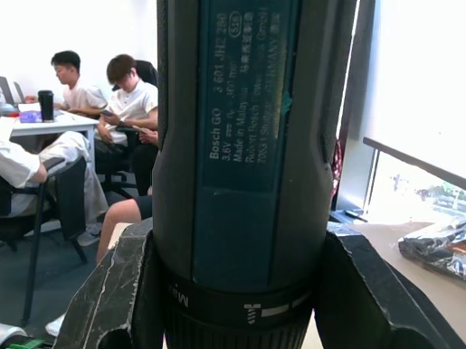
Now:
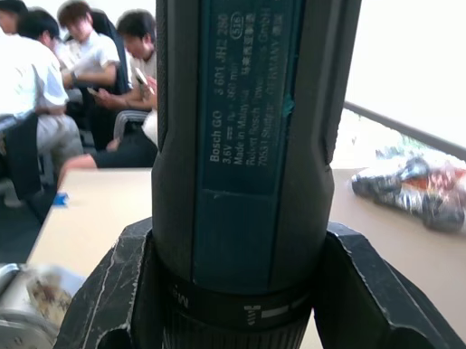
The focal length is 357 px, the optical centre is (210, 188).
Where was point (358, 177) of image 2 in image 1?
[405, 238]
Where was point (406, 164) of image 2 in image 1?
[458, 228]
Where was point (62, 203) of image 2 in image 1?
hidden
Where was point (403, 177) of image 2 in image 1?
[454, 242]
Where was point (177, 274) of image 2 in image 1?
on the gripper
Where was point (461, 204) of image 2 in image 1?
out of view
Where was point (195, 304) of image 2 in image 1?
on the gripper
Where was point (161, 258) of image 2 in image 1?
on the gripper
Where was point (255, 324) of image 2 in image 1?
on the gripper
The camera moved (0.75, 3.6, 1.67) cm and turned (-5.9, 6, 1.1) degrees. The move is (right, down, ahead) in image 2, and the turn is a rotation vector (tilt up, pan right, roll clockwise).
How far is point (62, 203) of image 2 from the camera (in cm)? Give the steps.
Same point in image 1: hidden, so can't triangulate
Depth ≈ 54.3 cm
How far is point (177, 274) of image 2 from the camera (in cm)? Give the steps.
Same point in image 1: it moves with the camera, so can't triangulate
Depth ≈ 7.2 cm
